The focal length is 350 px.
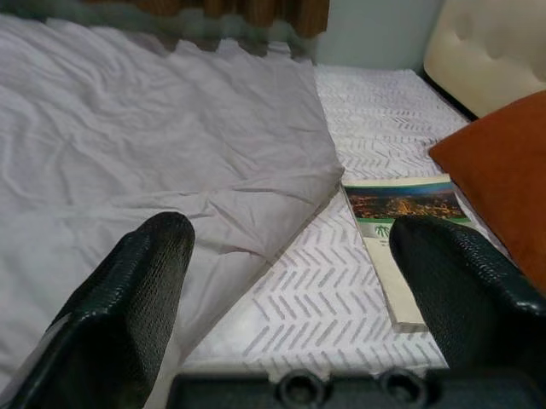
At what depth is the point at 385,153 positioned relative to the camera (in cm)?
71.7

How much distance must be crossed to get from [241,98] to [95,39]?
0.46 metres

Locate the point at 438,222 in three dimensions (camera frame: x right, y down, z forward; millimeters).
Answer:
(41, 5, 86)

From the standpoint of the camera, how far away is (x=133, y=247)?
7.6 cm

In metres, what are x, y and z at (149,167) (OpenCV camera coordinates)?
(-0.201, -0.057, 0.560)

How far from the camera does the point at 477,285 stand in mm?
66

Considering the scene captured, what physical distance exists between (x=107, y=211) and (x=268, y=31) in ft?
2.61

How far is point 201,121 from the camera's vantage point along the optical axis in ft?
2.28

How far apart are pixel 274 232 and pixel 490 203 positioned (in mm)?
365

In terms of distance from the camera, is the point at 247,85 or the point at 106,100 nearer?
the point at 106,100

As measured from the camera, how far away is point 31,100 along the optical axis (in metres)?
0.66

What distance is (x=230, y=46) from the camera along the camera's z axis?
1016 mm

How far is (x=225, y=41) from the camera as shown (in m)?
1.02

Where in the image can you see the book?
[400,212]

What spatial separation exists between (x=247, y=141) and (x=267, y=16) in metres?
0.46

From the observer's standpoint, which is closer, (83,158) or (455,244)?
(455,244)

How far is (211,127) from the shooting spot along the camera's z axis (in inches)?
26.75

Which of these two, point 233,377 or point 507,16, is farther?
point 507,16
